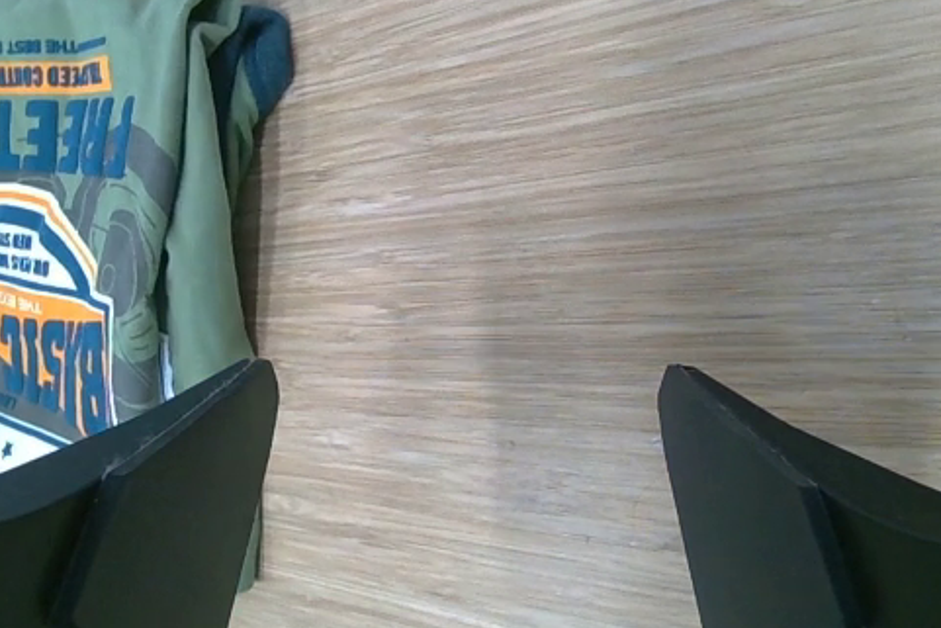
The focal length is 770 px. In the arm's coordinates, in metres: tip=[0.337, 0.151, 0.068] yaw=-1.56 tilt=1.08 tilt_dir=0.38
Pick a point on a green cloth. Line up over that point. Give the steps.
Green cloth: pixel (75, 143)
Where the gripper would land: (586, 382)
Gap right in the image: about -0.182 m
Gap up in the image: about 0.082 m
Image right, in the arm's axes = (cos(yaw), sin(yaw)) = (cos(-1.56), sin(-1.56)) = (0.011, -1.000)
Image up, in the arm's axes = (-sin(yaw), cos(yaw)) = (1.000, 0.011)
Move = gap right * image right + gap up * image up = -0.182 * (0.011, -1.000) + 0.082 * (1.000, 0.011) = (0.080, 0.183) m
Goal = tip + move = (0.337, 0.151) + (0.080, 0.183) = (0.417, 0.334) m
Distance to move = sqrt(0.080^2 + 0.183^2) = 0.200 m
Lined up before the move (within 0.02 m)? 0.200 >= 0.02, so no
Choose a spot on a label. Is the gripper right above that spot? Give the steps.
Label: pixel (14, 349)
Where the gripper would land: (586, 382)
Gap right in the image: about -0.220 m
Gap up in the image: about 0.009 m
Image right, in the arm's axes = (cos(yaw), sin(yaw)) = (cos(-1.56), sin(-1.56)) = (0.011, -1.000)
Image up, in the arm's axes = (-sin(yaw), cos(yaw)) = (1.000, 0.011)
Move = gap right * image right + gap up * image up = -0.220 * (0.011, -1.000) + 0.009 * (1.000, 0.011) = (0.007, 0.220) m
Goal = tip + move = (0.337, 0.151) + (0.007, 0.220) = (0.344, 0.371) m
Distance to move = sqrt(0.007^2 + 0.220^2) = 0.220 m
Lined up (within 0.02 m)? 0.220 >= 0.02, so no
